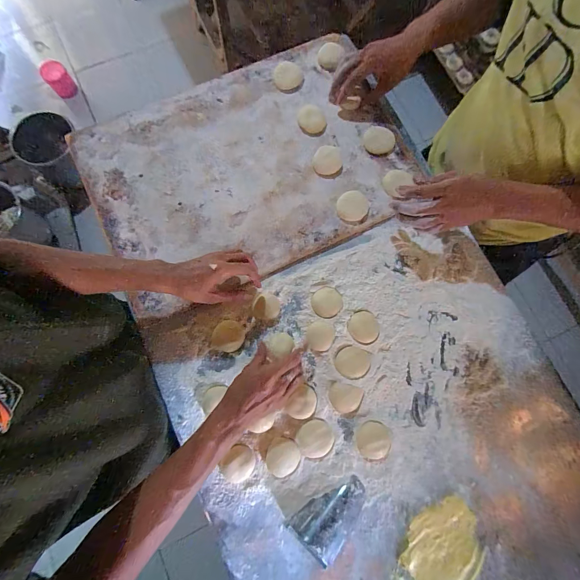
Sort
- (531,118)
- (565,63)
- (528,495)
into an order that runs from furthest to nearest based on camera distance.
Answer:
(528,495), (531,118), (565,63)

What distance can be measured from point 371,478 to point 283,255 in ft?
1.320

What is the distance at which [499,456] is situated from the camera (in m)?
0.496

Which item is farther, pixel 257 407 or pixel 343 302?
pixel 343 302

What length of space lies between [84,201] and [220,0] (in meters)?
1.277

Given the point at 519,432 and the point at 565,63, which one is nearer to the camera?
the point at 565,63

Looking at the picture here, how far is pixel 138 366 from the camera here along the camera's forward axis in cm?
47.3

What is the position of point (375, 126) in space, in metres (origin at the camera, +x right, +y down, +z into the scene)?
(0.170, -0.325, 0.591)

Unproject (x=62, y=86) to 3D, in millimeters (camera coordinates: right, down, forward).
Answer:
(-1321, -1184, 1734)

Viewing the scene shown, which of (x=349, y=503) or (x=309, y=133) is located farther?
(x=309, y=133)

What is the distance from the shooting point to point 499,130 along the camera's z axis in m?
0.487

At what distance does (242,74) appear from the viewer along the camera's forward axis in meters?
0.620

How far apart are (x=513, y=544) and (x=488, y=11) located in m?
0.901

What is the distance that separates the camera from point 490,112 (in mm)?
500

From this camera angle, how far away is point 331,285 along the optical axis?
0.536 m

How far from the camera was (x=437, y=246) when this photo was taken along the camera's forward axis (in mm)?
559

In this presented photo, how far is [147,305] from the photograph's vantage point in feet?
1.706

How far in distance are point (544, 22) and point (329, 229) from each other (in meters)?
0.384

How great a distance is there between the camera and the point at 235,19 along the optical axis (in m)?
1.658

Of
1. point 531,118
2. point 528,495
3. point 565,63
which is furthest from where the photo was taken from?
point 528,495

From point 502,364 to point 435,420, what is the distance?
156mm

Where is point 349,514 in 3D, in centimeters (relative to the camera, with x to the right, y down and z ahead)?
(9.1, 34.4, 45.7)

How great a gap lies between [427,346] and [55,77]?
2.376m
